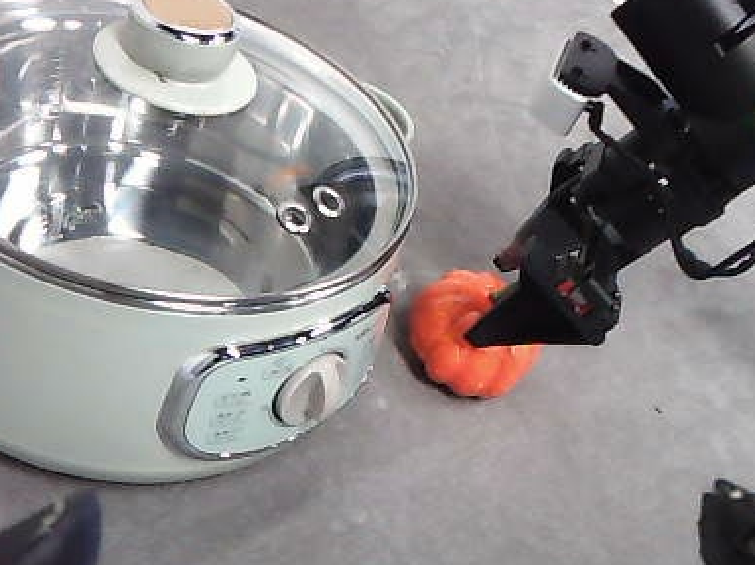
1. Claim one: the lid sits left of the orange pumpkin. Claim two: the lid sits right of the orange pumpkin. Which claim is true, the first claim or the second claim? Format: JSON
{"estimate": "the first claim"}
2. If the orange pumpkin were in the middle of the frame, which direction, left or right, would the camera turn to put the lid there instead? Format: JSON
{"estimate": "left"}
3. Sorting by position in the frame with the highest in the image listed first, which of the lid or the knob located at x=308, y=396 comes first? Format: JSON
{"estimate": "the lid"}
